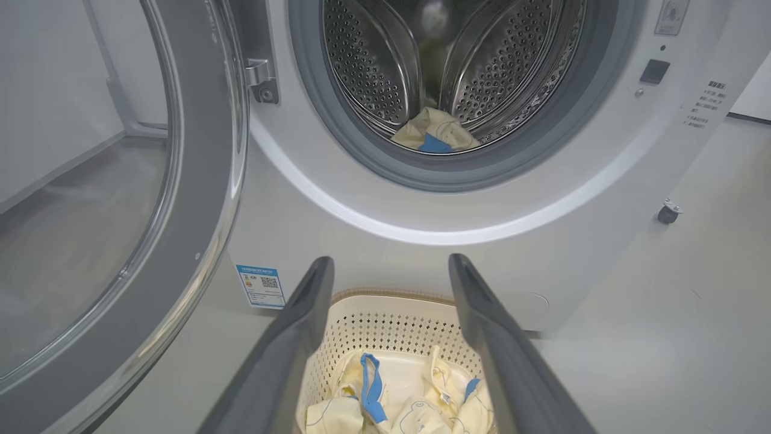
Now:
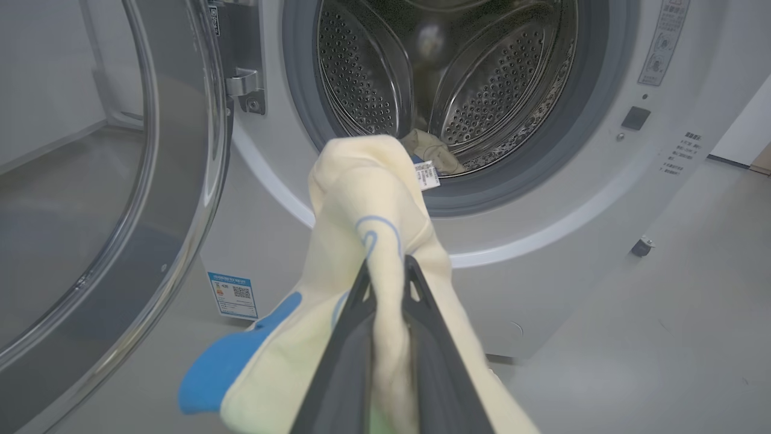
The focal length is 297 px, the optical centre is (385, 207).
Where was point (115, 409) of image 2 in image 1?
[161, 400]
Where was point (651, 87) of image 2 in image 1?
[669, 37]
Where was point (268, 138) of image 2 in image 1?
[283, 127]
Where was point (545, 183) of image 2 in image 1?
[564, 148]
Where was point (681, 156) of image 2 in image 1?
[705, 107]
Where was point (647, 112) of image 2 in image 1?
[666, 64]
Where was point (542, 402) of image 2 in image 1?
[574, 373]
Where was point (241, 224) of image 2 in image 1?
[265, 215]
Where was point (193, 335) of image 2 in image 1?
[227, 327]
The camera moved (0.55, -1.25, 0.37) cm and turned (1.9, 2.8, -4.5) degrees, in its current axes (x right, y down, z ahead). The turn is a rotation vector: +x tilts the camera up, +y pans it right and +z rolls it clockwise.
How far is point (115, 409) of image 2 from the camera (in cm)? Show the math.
In image 1: (161, 400)
Lens distortion: too large to triangulate
Depth ~ 40.7 cm
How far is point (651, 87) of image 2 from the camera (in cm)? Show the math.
In image 1: (669, 37)
Lens distortion: too large to triangulate
Depth ~ 27.2 cm
